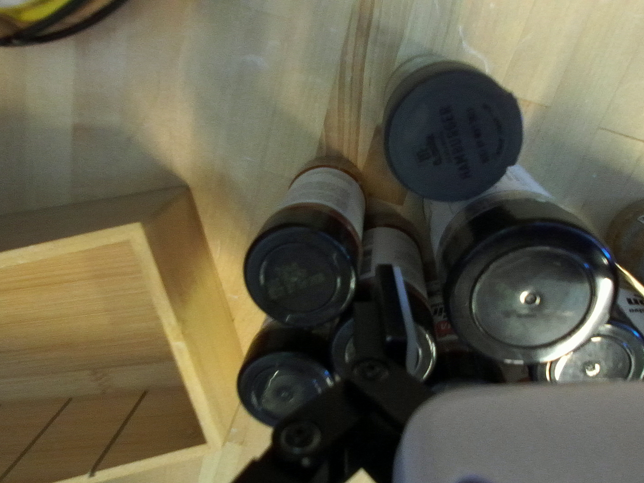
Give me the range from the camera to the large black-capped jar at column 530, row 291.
Approx. 5.8 inches

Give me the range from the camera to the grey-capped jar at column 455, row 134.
Approx. 5.7 inches

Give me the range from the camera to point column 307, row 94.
Approx. 10.1 inches

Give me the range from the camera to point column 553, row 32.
Approx. 9.1 inches

